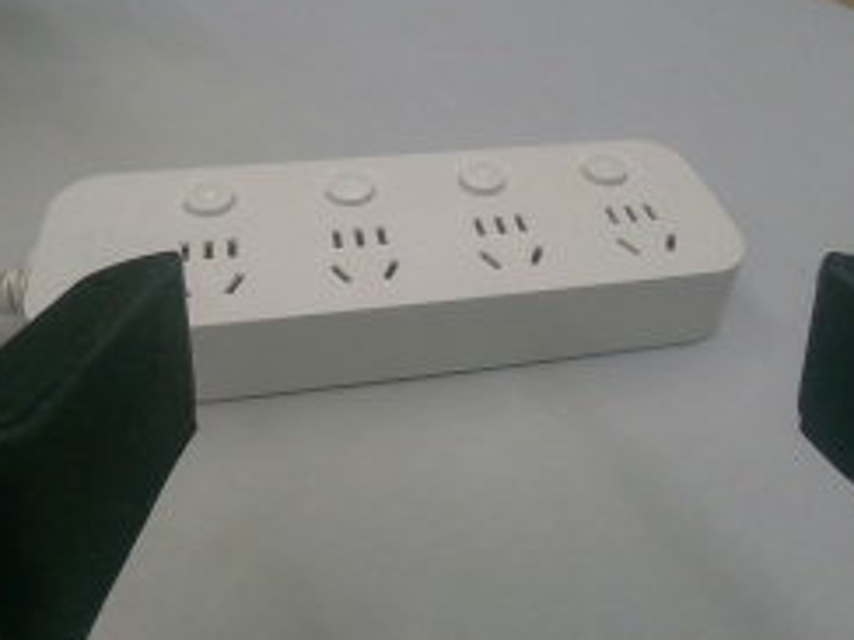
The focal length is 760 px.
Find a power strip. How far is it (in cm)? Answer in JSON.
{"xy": [383, 267], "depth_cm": 20.9}
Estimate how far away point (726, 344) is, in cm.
23.9
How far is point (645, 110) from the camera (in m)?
0.344
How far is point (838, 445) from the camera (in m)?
0.087
